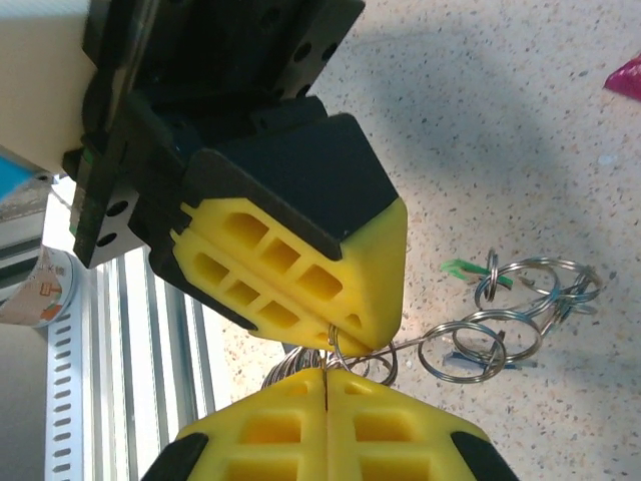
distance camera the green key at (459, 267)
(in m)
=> 0.246
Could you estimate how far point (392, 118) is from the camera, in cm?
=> 29.5
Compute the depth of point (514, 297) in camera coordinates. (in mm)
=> 234
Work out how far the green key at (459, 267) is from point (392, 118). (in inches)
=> 4.9
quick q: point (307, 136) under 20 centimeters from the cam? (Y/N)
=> Y
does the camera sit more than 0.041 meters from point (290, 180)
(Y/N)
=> Y
